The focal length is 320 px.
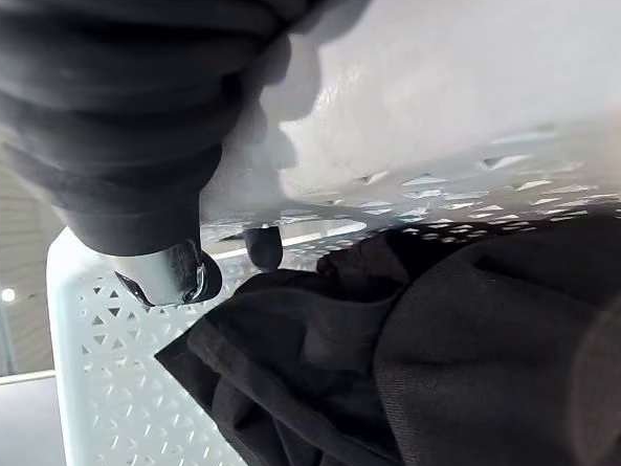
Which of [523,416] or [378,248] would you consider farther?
[378,248]

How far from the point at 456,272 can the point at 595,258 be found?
0.040m

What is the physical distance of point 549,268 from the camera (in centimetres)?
9.7

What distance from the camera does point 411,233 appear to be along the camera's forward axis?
12.9cm

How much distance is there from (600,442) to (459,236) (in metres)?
0.073

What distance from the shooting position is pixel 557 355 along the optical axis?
0.266 feet

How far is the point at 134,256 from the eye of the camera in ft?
0.258

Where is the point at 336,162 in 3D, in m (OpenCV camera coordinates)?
(0.005, -0.015, 0.066)

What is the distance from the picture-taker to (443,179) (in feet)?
0.230

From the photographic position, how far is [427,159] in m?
0.059

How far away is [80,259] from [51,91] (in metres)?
0.133

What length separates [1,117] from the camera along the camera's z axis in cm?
4.6

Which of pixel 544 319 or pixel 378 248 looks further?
pixel 378 248

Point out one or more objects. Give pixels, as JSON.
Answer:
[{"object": "black cloth", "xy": [424, 364]}]

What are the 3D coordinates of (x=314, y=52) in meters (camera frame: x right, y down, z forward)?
(0.001, -0.029, 0.052)

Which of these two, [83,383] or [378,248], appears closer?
[378,248]

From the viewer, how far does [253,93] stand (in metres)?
0.061

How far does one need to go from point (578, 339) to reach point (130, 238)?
114 millimetres
